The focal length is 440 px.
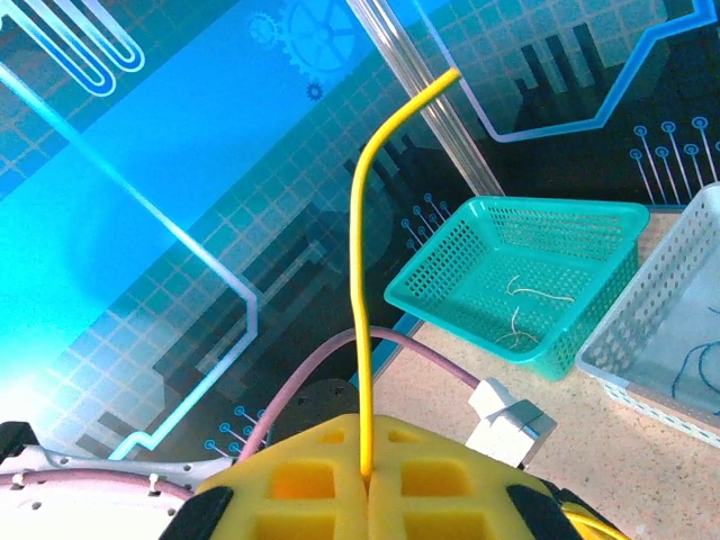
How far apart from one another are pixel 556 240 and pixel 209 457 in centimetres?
68.0

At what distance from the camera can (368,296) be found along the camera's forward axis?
2.796 feet

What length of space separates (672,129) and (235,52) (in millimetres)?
634

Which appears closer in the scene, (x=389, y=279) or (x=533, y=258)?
(x=533, y=258)

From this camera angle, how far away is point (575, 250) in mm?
674

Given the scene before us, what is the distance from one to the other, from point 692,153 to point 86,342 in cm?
88.9

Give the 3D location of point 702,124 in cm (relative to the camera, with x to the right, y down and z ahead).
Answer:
(42.9, -18.9, 54.9)

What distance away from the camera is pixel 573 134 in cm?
69.7

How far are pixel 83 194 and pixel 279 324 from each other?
357mm

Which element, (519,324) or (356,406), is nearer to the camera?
(356,406)

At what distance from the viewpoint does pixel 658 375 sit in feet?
1.596

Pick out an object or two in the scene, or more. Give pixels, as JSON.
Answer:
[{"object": "yellow cable", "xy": [360, 281]}]

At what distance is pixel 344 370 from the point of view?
0.854 m

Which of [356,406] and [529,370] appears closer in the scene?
[356,406]

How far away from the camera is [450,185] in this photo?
2.970 feet

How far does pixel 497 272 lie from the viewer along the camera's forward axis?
2.554ft

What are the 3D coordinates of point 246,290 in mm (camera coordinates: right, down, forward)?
(-193, 27, 740)

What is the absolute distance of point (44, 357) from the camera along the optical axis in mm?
617
